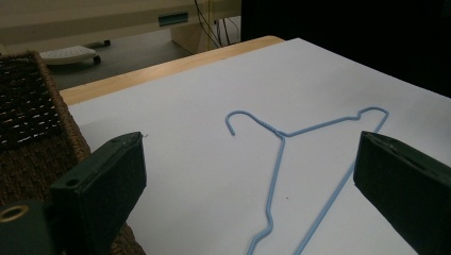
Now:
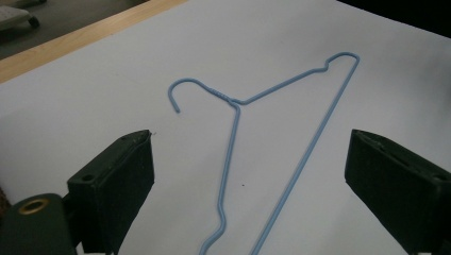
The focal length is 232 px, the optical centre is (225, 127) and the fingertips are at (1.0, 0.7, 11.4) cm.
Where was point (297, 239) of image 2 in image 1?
[336, 248]
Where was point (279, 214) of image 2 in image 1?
[319, 225]
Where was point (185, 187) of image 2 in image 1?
[238, 193]
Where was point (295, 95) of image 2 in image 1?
[332, 135]
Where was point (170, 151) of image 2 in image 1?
[226, 164]
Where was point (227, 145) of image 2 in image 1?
[274, 166]
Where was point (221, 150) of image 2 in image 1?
[269, 168]
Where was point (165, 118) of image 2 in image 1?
[222, 138]
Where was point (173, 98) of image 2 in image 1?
[230, 124]
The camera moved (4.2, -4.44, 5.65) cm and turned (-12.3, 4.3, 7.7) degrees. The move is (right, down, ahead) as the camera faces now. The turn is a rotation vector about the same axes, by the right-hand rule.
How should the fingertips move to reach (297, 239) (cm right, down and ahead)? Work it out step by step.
In image 1: (336, 248)
Lens distortion: small
With the camera's turn undone = (336, 248) rotated by (12.3, -4.3, -7.7) degrees = (318, 175)
Disparity in y = 175 - 239 = -64 px
Pixels from centre = 175 - 127 = 48 px
Depth = (focal length * move down - pixels from centre * move ahead) / disparity = (232 * (-4.44) - 48 * 5.65) / (-64) = (-1030.08 - 271.2) / (-64) = -1301.28 / (-64) = 20.3 cm
Right of the camera = (x - centre x) * depth / focal length = (297 - 225) * 20.3 / 232 = 6.3 cm
Down from the camera = (y - centre y) * depth / focal length = (239 - 127) * 20.3 / 232 = 9.8 cm
From the fingertips = (right, down, depth) - fingertips = (6.3, 9.8, 20.3) - (1.0, 0.7, 11.4) = (5.3, 9.1, 8.9) cm
Between the fingers? no
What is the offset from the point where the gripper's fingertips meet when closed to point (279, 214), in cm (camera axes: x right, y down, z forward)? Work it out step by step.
In image 1: (319, 225)
Lens distortion: small
With the camera's turn undone = (319, 225) rotated by (12.3, -4.3, -7.7) degrees = (303, 158)
Disparity in y = 158 - 214 = -56 px
Pixels from centre = 158 - 127 = 31 px
Depth = (focal length * move down - pixels from centre * move ahead) / disparity = (232 * (-4.44) - 31 * 5.65) / (-56) = (-1030.08 - 175.15) / (-56) = -1205.23 / (-56) = 21.5 cm
Right of the camera = (x - centre x) * depth / focal length = (279 - 225) * 21.5 / 232 = 5.0 cm
Down from the camera = (y - centre y) * depth / focal length = (214 - 127) * 21.5 / 232 = 8.1 cm
From the fingertips = (right, down, depth) - fingertips = (5.0, 8.1, 21.5) - (1.0, 0.7, 11.4) = (4.0, 7.4, 10.1) cm
Between the fingers? no
